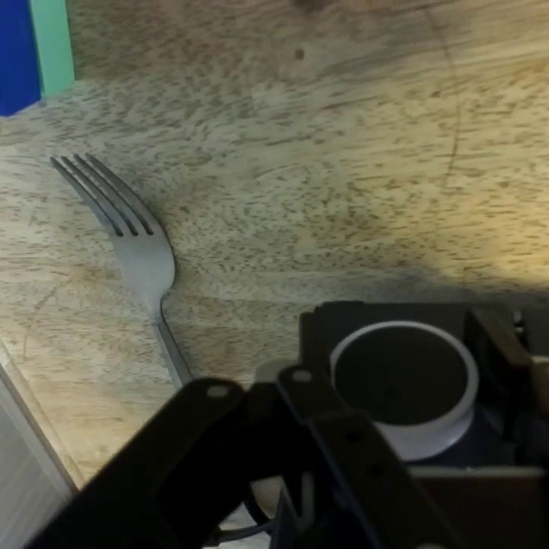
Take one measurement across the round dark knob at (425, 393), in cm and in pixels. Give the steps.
True size ≈ 4.4 cm
Edges: (361, 327), (465, 435)
Size in pixels = √((465 − 361)² + (435 − 327)²) = 150 px
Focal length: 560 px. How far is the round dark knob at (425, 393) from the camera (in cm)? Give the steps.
Depth = focal length × true size / size in pixels = 560 × 4.4 / 150 = 16.4 cm
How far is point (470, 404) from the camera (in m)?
0.149
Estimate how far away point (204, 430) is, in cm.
10.5
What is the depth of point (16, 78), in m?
0.169
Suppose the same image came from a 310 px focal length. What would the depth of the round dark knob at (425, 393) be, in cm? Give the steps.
Depth = focal length × true size / size in pixels = 310 × 4.4 / 150 = 9.1 cm
